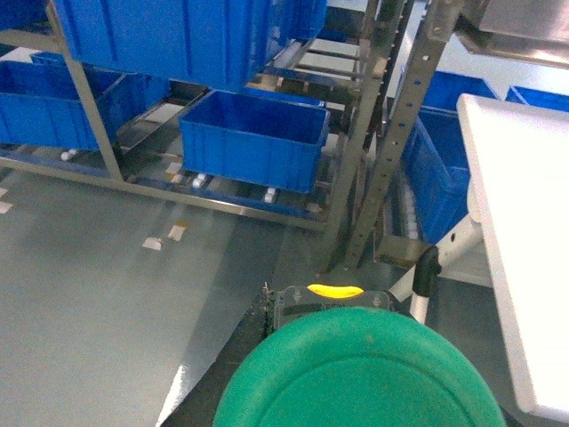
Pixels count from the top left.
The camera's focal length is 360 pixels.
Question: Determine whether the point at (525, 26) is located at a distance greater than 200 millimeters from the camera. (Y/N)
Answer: Y

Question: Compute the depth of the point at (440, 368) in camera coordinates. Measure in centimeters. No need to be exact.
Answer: 6

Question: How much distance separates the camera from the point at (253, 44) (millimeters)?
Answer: 583

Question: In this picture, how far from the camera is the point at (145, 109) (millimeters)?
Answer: 1453

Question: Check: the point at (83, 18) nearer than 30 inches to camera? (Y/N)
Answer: Y

